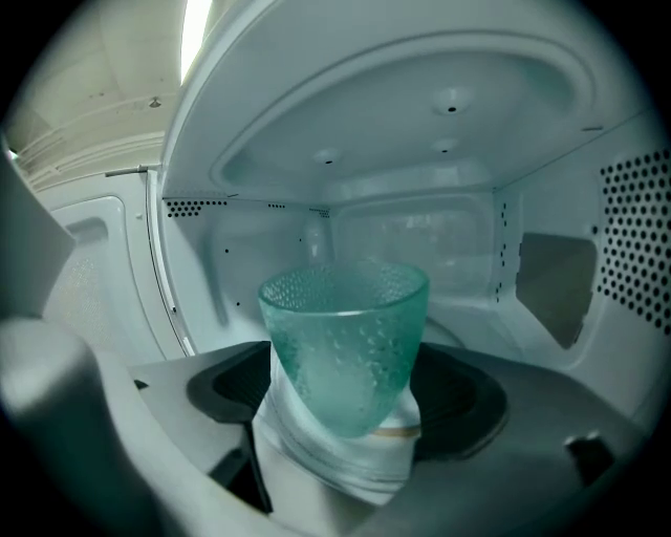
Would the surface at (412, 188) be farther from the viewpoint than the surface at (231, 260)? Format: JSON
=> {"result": true}
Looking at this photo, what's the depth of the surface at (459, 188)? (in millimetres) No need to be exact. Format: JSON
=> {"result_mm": 165}
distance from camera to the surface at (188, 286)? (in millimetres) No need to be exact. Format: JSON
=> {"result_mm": 110}
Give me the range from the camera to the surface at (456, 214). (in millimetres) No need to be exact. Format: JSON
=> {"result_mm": 191}
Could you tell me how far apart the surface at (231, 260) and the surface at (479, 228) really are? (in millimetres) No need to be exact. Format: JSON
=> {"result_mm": 318}
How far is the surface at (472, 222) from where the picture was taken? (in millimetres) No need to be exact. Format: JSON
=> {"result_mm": 180}
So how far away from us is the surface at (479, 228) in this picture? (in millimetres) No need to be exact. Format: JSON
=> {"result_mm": 175}
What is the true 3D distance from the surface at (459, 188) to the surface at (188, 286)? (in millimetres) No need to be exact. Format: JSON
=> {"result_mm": 322}
